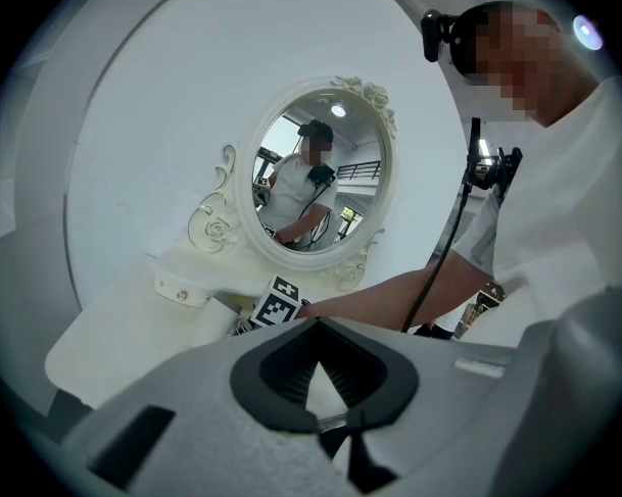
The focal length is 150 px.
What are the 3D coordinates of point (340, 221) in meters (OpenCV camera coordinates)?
(0.118, -0.106, 0.600)

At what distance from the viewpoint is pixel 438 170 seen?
64.7 cm

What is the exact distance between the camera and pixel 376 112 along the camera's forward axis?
41.8cm

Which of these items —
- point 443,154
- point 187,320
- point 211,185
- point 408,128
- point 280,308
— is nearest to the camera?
point 280,308

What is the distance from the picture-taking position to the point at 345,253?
602 millimetres

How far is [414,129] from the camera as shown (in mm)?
498

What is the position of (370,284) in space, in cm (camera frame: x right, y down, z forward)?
(29.6, 18.0, 73.3)

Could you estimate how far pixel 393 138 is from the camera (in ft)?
1.546

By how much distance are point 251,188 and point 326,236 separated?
1.052 ft

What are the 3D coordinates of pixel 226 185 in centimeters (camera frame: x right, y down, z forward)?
(-23.6, -17.6, 37.9)

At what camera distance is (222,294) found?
37.0cm

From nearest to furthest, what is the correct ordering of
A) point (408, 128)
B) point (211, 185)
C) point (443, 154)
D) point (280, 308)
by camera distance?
point (280, 308), point (211, 185), point (408, 128), point (443, 154)

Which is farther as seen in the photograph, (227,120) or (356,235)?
(356,235)

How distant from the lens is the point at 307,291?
1.905 feet

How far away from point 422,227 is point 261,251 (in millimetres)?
834

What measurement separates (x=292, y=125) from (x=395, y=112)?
1.382ft

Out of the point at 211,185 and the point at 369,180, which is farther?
the point at 369,180

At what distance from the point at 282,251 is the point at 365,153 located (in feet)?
1.652

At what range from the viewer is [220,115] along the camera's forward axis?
1.029ft

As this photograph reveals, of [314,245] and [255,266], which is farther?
[314,245]

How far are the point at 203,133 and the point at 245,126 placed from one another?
0.124 m

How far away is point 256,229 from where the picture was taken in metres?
0.453

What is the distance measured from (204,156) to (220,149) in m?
0.049
